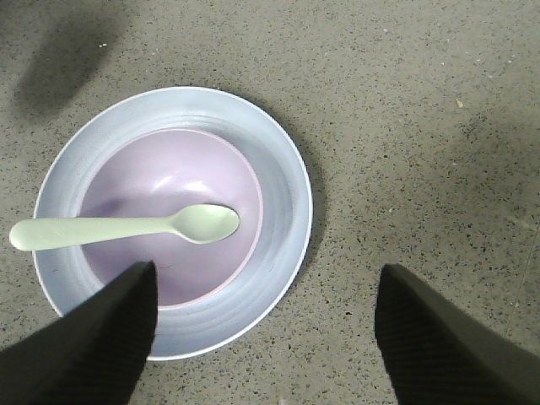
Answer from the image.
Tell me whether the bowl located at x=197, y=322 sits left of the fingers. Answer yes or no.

Yes

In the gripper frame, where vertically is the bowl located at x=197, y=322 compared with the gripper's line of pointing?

Down 13.9 centimetres

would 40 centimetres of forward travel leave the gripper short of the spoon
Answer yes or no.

No

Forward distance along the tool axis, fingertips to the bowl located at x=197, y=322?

15.9 centimetres

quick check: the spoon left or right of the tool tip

Left

